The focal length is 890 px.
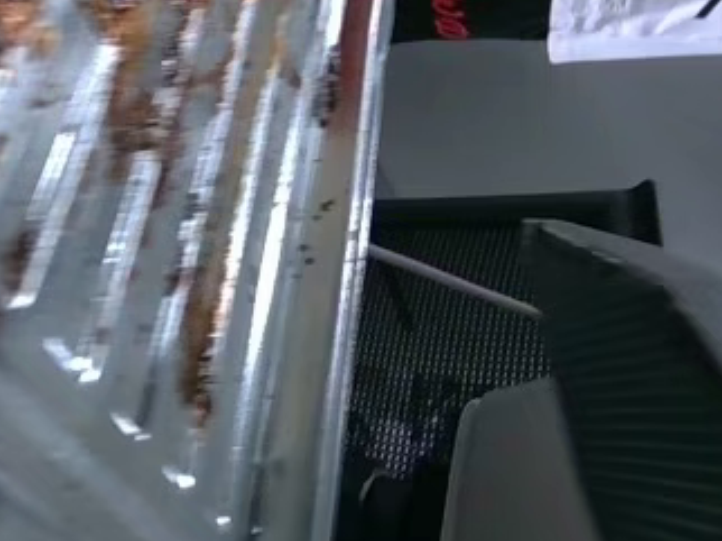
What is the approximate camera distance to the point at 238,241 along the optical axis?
0.473ft

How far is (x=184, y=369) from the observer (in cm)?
12.6

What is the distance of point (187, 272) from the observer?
5.06 inches

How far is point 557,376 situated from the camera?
0.328ft

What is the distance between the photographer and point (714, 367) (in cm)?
7.3

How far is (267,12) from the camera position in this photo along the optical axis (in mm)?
156

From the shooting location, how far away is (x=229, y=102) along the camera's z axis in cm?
14.2

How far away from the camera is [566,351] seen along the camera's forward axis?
97mm

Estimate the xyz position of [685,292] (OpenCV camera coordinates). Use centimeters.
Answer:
(2.7, 0.2, 7.9)

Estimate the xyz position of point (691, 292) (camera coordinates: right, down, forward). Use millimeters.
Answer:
(27, 2, 79)

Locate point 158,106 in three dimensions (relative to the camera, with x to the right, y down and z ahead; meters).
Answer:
(-0.028, -0.023, 0.121)

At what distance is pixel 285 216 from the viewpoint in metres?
0.16
